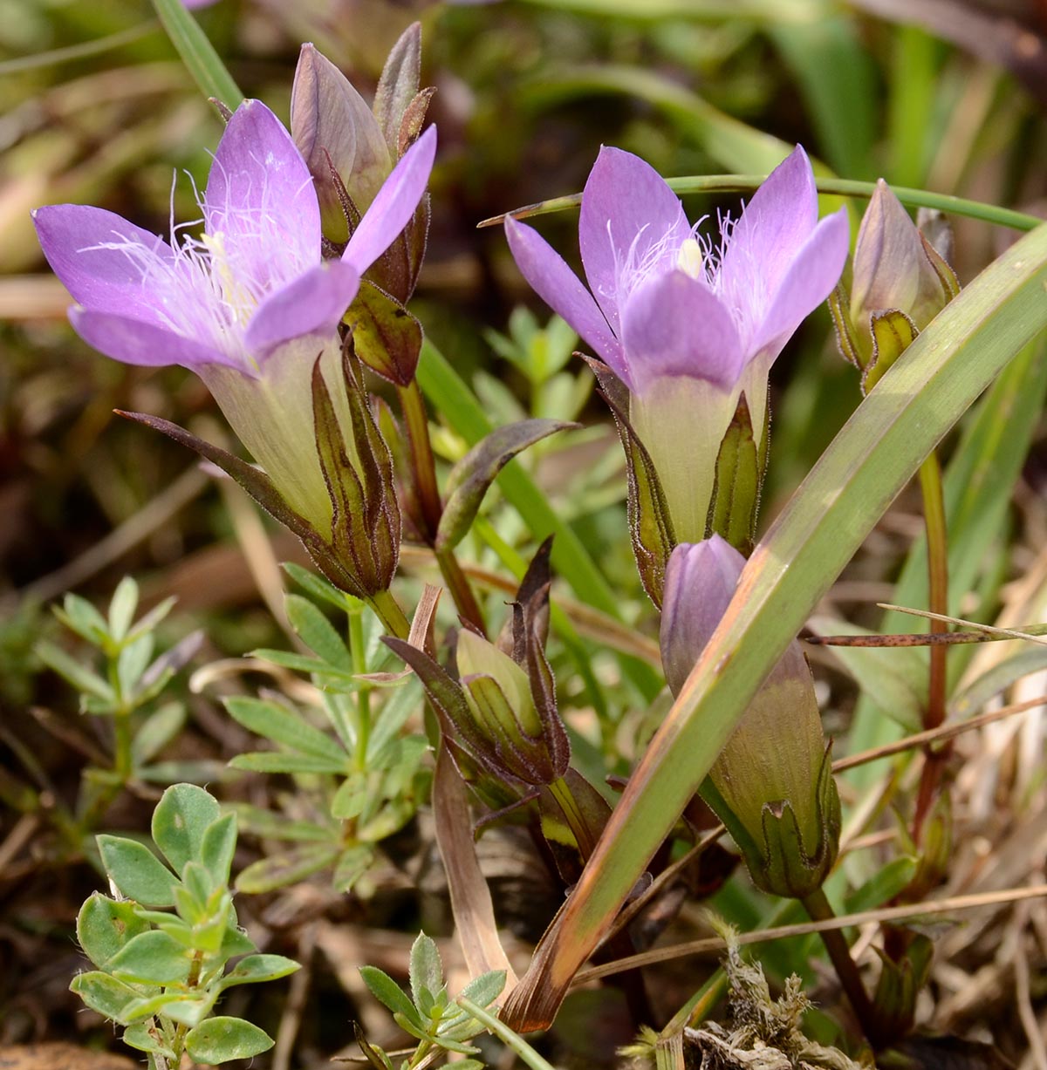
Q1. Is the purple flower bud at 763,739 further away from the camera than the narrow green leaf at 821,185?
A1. No.

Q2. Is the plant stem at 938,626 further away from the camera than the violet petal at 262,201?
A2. Yes.

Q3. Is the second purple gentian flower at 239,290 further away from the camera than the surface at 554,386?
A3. No.

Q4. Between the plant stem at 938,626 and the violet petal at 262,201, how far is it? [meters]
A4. 0.062 meters.

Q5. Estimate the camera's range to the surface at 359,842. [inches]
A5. 5.4 inches.

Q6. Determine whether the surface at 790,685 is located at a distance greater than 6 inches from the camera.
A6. No.

